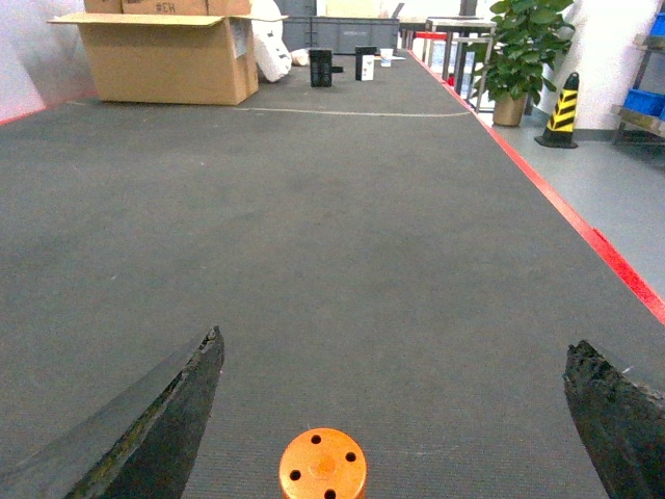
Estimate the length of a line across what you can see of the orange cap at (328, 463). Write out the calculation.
Real size ~ 4.6 cm
Opposite edges: (280, 463), (366, 463)
Size in pixels = 366 - 280 = 86 px
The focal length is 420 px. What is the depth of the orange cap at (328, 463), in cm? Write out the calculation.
Depth = focal length * real size / size in pixels = 420 * 4.6 / 86 = 22.5 cm
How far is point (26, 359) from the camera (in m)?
0.382
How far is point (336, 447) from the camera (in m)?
0.229
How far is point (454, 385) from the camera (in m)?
0.365
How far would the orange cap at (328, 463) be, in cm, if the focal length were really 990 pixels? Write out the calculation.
Depth = focal length * real size / size in pixels = 990 * 4.6 / 86 = 53.0 cm
